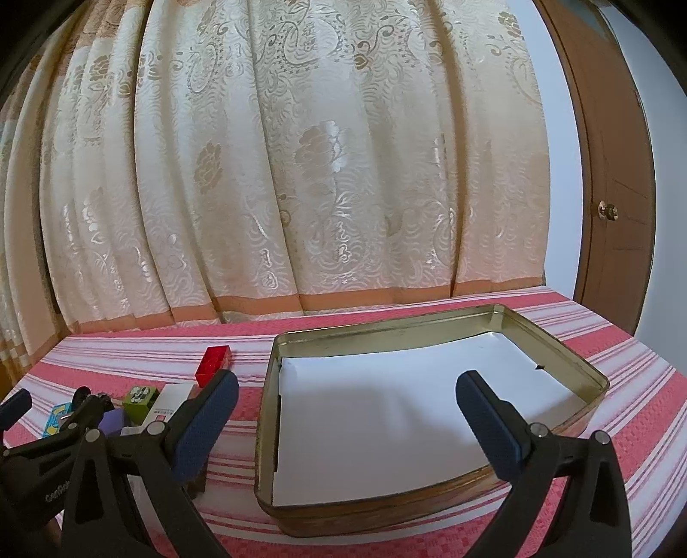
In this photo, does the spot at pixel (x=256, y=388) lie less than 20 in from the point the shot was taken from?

yes

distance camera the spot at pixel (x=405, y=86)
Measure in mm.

315 mm

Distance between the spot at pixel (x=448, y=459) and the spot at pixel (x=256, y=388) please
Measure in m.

0.207 m

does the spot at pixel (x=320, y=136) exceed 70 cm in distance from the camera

no

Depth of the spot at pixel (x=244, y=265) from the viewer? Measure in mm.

400 mm

